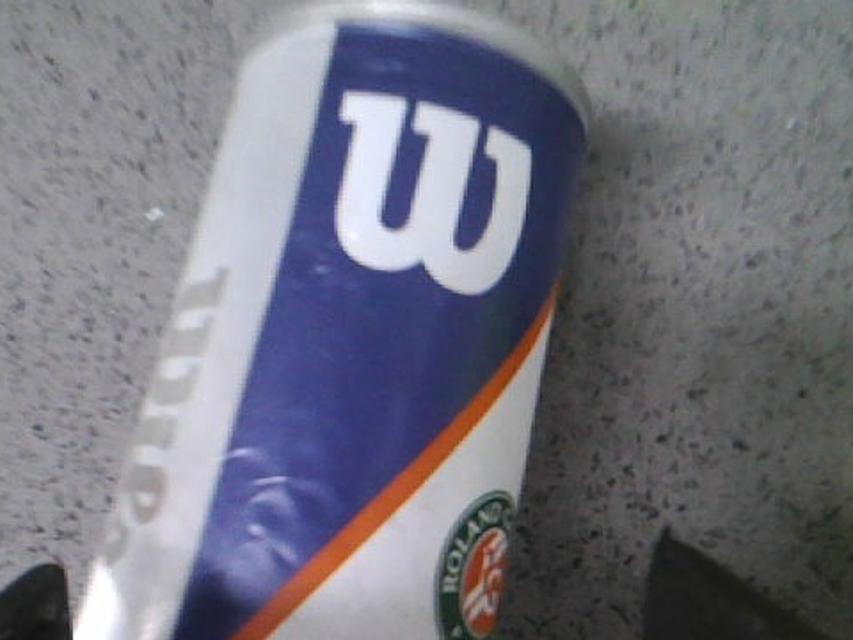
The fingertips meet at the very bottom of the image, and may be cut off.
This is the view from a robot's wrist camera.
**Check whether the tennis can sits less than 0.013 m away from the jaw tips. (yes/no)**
no

